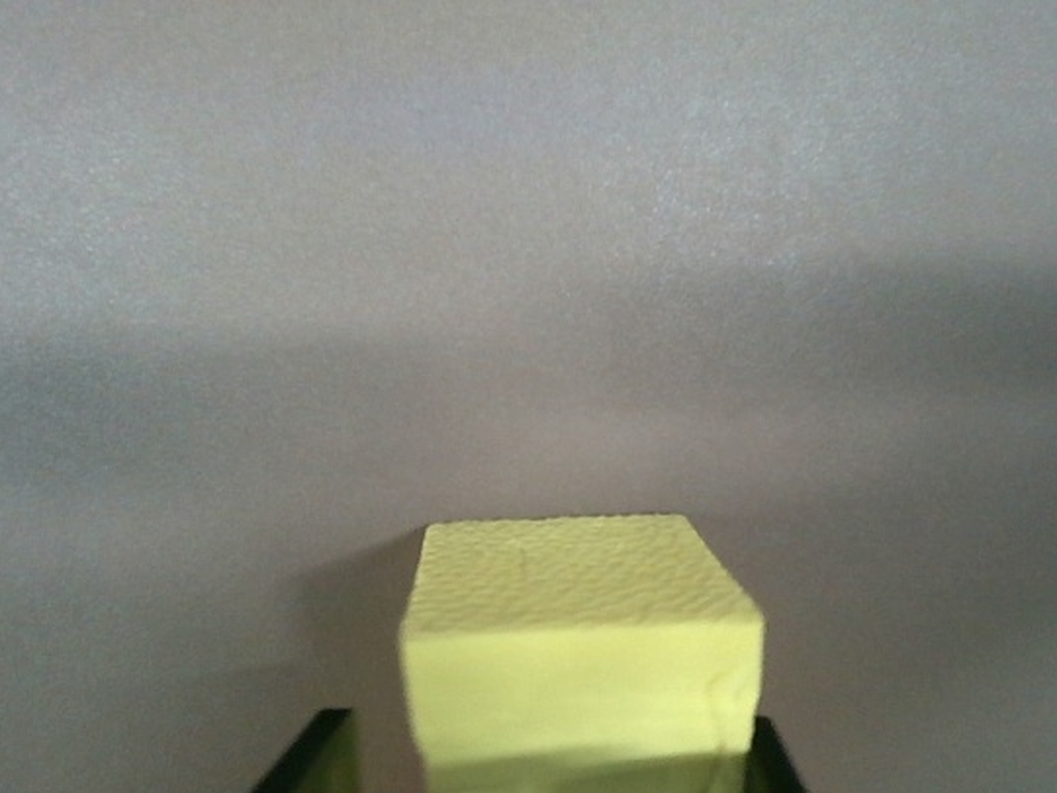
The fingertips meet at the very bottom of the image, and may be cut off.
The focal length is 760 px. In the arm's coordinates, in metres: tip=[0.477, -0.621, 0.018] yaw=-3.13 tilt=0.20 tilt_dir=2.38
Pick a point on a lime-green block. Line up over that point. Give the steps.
Lime-green block: at (582, 647)
Where the gripper would land: (545, 765)
Error right in the picture ≈ 0.004 m
Error up in the picture ≈ 0.045 m
Picture right, in the arm's axes = (cos(yaw), sin(yaw)) = (cos(-3.13), sin(-3.13)) = (-1.000, -0.012)
Picture up, in the arm's axes = (-sin(yaw), cos(yaw)) = (0.012, -1.000)
Move = error right × picture right + error up × picture up = 0.004 × (-1.000, -0.012) + 0.045 × (0.012, -1.000) = (-0.003, -0.045) m
Goal = tip + move = (0.477, -0.621) + (-0.003, -0.045) = (0.474, -0.666) m
Distance to move = √((-0.003)² + (-0.045)²) = 0.045 m
Lined up before the move (within 0.02 m)? 0.045 ≥ 0.02, so no
